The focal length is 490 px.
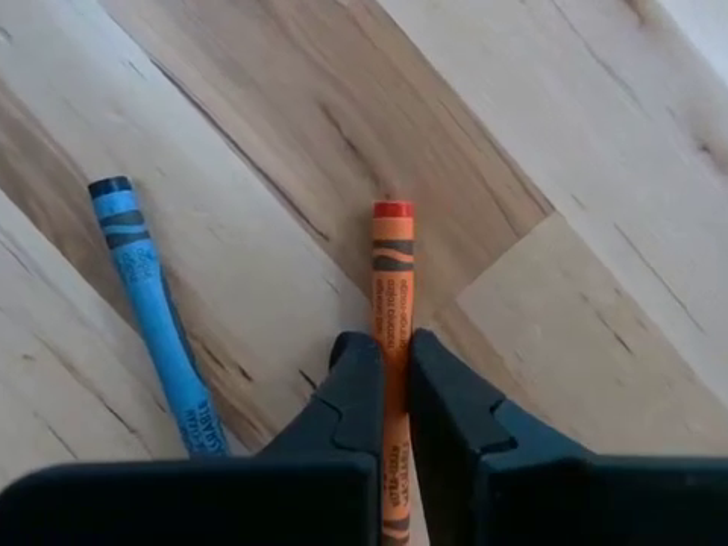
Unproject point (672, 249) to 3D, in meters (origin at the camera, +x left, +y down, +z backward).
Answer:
(-0.066, -0.005, -0.106)

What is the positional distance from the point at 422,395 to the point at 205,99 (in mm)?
73

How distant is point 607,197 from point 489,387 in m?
0.05

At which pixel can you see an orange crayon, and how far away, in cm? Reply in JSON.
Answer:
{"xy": [392, 273], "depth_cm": 10.0}

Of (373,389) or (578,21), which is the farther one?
(578,21)

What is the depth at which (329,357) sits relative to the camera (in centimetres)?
10.8

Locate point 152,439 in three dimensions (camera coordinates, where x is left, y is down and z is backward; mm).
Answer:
(48, 37, -110)

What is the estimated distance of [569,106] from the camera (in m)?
0.10

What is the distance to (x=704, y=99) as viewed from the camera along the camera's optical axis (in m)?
0.10

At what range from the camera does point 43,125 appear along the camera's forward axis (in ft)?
0.33

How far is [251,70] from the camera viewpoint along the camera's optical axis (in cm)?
10.0

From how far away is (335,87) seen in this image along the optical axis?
0.10 meters

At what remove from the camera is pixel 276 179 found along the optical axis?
0.338 ft

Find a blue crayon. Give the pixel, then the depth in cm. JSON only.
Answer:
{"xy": [158, 342], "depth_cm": 10.1}

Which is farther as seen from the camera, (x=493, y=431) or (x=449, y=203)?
(x=449, y=203)

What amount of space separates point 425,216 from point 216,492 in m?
0.08

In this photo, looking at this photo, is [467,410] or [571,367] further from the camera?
[571,367]

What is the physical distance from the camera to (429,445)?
0.08m

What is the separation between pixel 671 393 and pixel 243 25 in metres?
0.12
